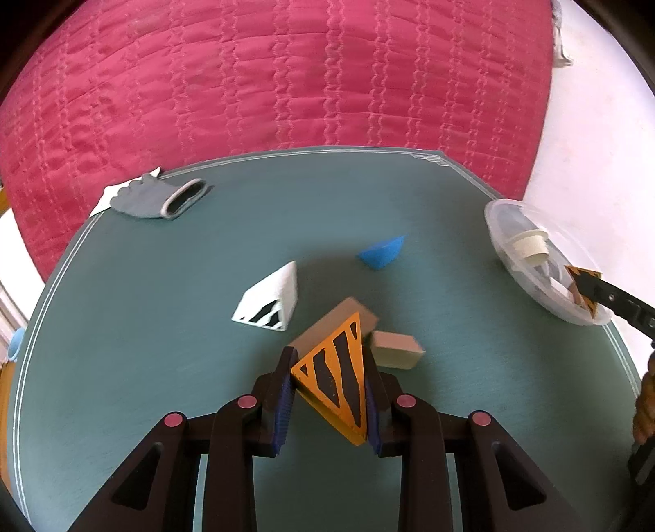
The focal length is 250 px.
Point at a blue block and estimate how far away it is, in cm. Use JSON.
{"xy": [383, 254], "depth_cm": 20.9}
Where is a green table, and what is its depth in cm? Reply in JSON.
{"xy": [164, 348], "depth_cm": 15.5}
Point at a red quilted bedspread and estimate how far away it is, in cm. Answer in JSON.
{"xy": [287, 82], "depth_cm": 35.9}
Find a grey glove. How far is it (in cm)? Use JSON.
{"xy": [160, 199], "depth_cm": 27.4}
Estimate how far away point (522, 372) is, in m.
0.149
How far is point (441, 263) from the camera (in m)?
0.230
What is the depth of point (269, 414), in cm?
7.3
